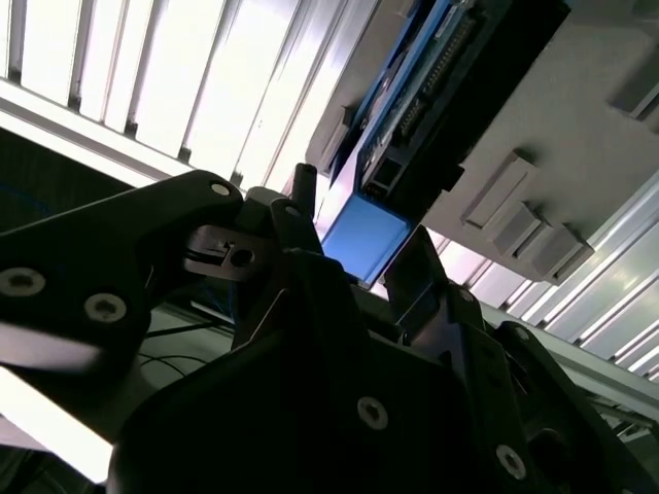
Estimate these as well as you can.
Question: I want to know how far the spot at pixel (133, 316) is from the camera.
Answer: approximately 2.6 in

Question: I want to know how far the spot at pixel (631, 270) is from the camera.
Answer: approximately 12.1 in

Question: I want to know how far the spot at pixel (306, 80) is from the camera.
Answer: approximately 10.1 in

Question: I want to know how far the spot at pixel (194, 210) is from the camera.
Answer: approximately 3.8 in

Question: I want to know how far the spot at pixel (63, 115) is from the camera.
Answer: approximately 11.0 in

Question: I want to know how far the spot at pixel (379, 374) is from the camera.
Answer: approximately 2.8 in

